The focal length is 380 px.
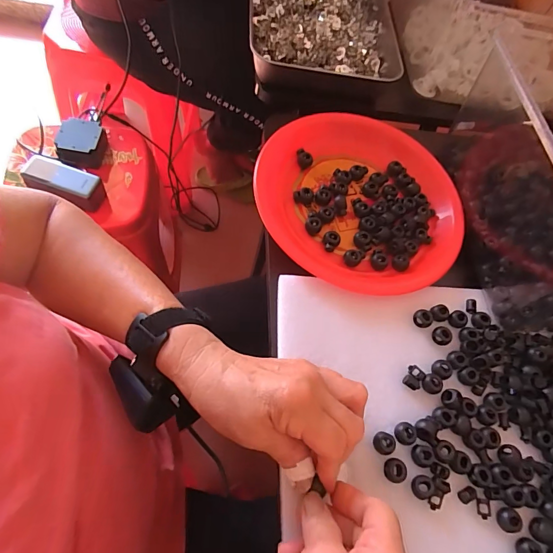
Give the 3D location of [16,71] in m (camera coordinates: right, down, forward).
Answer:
(-1.000, -0.790, 1.459)

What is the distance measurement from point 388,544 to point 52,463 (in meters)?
0.211

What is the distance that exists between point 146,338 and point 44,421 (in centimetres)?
8.2

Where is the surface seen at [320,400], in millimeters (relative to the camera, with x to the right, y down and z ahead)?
(30, 86, 263)

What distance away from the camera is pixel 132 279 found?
326mm

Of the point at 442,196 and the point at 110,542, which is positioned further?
the point at 442,196

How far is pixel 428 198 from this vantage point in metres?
0.437

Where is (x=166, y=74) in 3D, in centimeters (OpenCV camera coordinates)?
(-22.4, -41.3, 77.5)

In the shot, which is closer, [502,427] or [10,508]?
[10,508]

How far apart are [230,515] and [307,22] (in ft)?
2.185

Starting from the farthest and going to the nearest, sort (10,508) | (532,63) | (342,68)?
(532,63) > (342,68) > (10,508)

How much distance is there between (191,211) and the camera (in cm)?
117.2

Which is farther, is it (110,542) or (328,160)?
(328,160)

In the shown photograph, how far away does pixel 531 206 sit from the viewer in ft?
1.332

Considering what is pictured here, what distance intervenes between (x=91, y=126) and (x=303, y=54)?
464mm

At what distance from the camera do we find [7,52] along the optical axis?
141.2 centimetres

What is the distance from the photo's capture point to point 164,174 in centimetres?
102.0

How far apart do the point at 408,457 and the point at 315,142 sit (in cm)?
34.3

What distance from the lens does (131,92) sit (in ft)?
2.765

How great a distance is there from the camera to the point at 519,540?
0.297 metres

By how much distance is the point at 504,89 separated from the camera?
1.673 feet

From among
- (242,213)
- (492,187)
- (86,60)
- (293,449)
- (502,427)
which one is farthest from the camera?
(242,213)

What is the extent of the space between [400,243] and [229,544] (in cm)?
39.4
